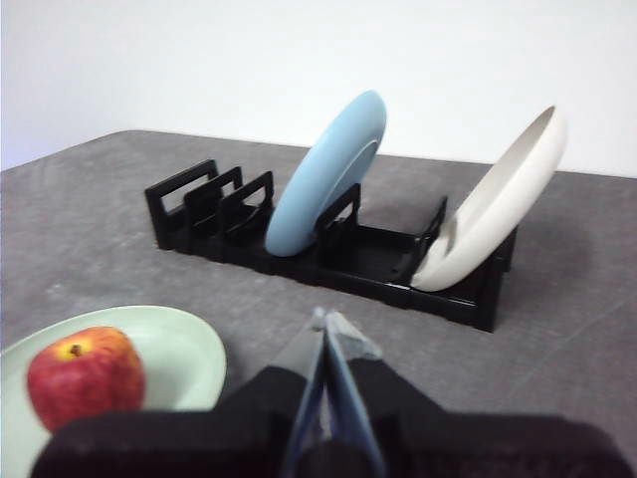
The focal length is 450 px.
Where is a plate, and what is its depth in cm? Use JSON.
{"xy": [336, 163], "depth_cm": 38.8}
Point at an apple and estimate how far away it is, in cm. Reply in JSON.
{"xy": [87, 373], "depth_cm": 28.8}
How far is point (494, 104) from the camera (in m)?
0.71
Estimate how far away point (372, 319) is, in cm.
42.2
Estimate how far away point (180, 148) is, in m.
0.91
